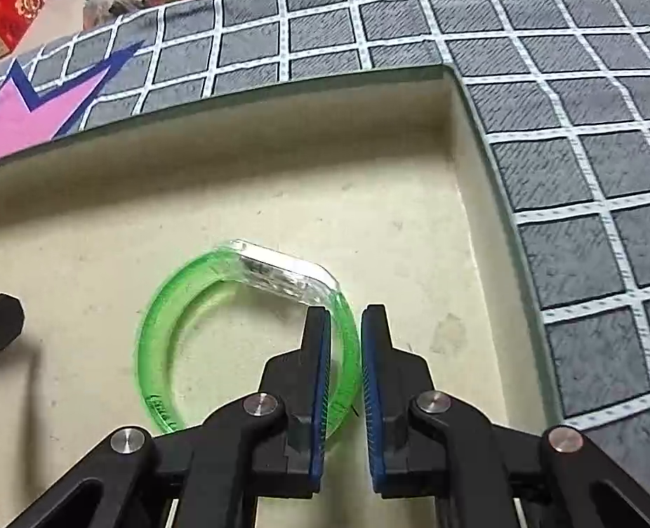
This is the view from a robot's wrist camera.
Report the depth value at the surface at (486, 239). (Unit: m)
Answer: about 0.137 metres
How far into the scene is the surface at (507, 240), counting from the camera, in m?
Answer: about 0.116 metres
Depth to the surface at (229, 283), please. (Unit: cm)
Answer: about 15.5 centimetres
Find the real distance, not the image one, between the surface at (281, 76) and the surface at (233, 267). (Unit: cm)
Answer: about 11.4 centimetres
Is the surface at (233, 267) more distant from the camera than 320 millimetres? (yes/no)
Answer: no
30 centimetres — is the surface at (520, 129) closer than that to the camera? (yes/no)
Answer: yes
